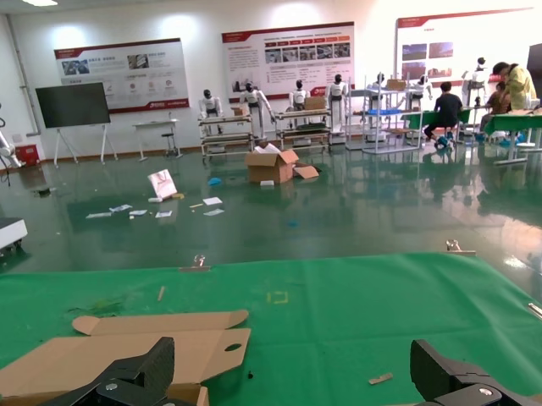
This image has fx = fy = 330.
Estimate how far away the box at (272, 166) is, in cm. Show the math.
Actual span ≈ 58.7 cm
Opposite edges: (248, 168), (292, 166)
Apparent span = √((292 − 248)² + (168 − 166)²) = 44 px
Depth = focal length × actual span / apparent span = 330 × 58.7 / 44 = 440.2 cm
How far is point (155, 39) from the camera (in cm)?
647.2
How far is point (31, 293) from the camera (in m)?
0.70
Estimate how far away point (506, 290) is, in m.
0.58
